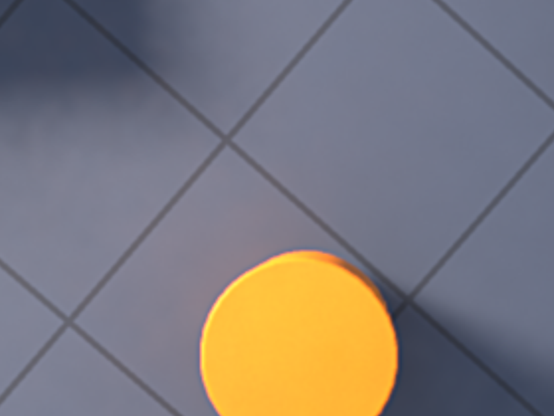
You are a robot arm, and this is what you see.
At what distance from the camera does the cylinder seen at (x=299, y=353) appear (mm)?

approximately 217 mm

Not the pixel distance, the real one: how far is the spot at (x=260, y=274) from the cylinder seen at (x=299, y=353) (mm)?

approximately 17 mm

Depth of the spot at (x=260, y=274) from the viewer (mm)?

approximately 218 mm

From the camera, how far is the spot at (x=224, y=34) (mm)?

approximately 259 mm

